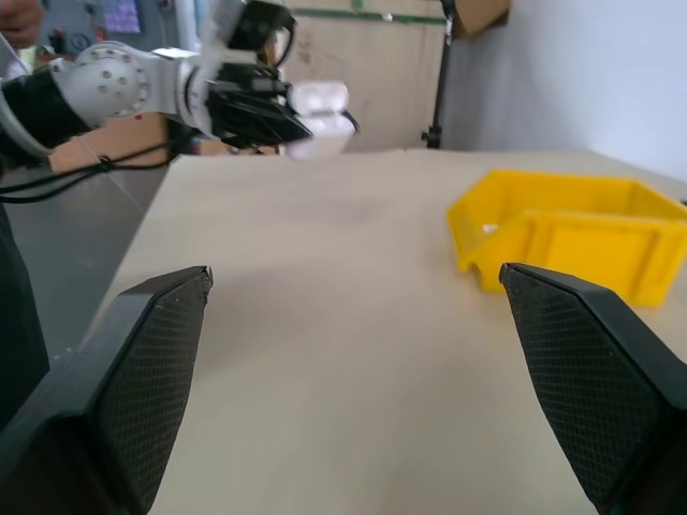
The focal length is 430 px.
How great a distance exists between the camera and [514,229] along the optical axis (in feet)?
1.08

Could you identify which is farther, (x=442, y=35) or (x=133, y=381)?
(x=442, y=35)

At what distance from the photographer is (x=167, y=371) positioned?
0.246 feet

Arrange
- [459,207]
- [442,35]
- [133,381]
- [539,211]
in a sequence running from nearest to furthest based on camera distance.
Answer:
[133,381] < [539,211] < [459,207] < [442,35]

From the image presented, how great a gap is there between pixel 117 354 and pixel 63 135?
14.74 inches

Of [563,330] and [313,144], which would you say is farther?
[313,144]

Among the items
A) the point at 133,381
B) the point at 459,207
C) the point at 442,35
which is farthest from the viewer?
the point at 442,35

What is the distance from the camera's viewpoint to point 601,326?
68 millimetres

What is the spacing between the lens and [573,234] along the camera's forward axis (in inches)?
12.77

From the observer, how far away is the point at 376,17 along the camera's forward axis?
107.4cm

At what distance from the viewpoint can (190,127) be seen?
0.37m

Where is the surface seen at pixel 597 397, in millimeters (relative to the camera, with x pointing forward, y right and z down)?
(67, 42, 23)

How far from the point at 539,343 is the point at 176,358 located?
0.07 metres

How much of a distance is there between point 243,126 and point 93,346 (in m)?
0.29

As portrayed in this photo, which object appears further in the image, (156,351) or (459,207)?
(459,207)

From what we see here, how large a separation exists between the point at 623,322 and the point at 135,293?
0.274 ft

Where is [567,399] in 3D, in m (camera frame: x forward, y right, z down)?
(0.075, 0.041, 0.026)

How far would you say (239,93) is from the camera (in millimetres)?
323

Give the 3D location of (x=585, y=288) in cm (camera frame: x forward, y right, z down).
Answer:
(7.6, 4.5, 0.6)

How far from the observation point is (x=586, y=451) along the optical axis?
0.230ft

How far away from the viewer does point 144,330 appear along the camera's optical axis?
0.07 m

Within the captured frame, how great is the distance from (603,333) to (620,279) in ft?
1.09

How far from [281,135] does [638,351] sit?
11.61 inches
